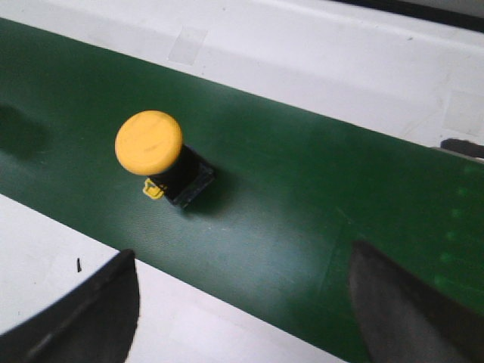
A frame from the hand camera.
What depth would a depth sensor at the camera report for the yellow mushroom-head push button seen at <155, 155>?
Answer:
191 mm
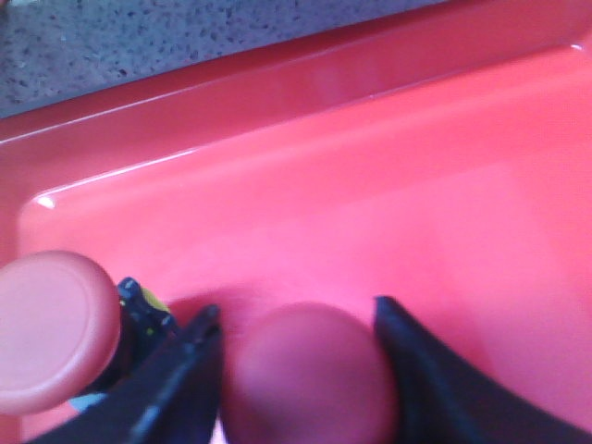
What depth would a depth sensor at the camera report for the red button seen at <310, 379>?
Answer:
91 mm
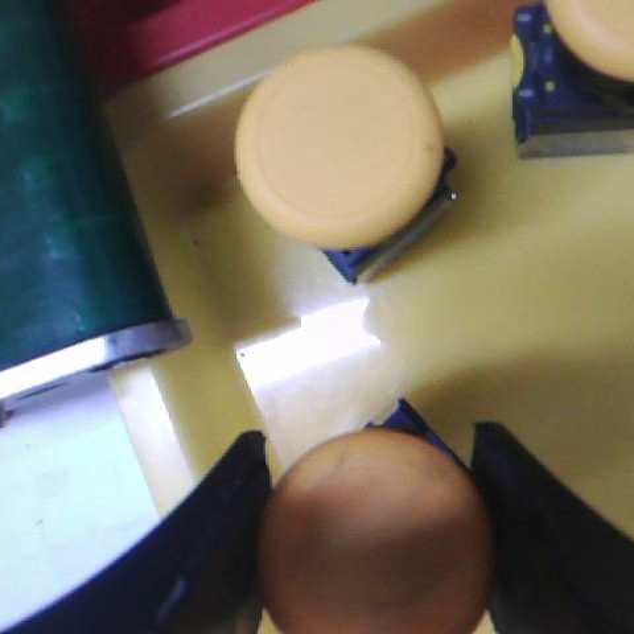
What depth would a depth sensor at the camera report for the yellow button seen at <378, 535>?
Answer:
94 mm
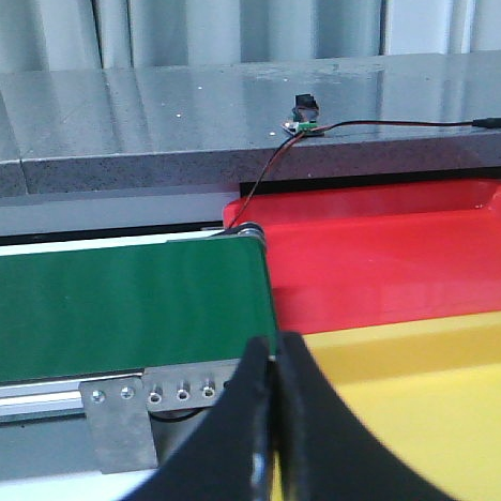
What depth would a depth sensor at the camera report for the red tray seen at <412, 256>?
Answer:
525 mm
